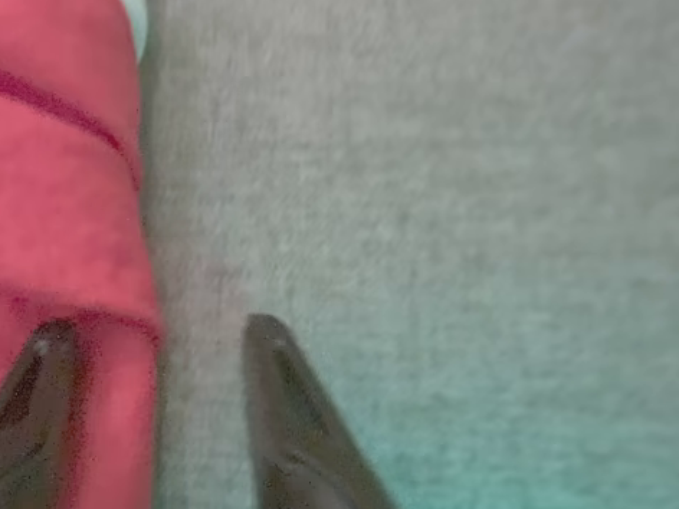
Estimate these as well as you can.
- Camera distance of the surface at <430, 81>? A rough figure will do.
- 137 mm
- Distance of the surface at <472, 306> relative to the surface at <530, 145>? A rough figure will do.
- 31 mm
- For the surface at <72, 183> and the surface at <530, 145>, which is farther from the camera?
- the surface at <530, 145>
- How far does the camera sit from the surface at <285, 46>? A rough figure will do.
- 142 mm
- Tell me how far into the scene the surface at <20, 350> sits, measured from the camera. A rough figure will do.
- 97 mm
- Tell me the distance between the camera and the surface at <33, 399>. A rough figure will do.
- 85 mm
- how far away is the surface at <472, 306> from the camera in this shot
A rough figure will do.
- 117 mm
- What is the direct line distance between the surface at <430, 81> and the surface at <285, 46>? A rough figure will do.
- 28 mm
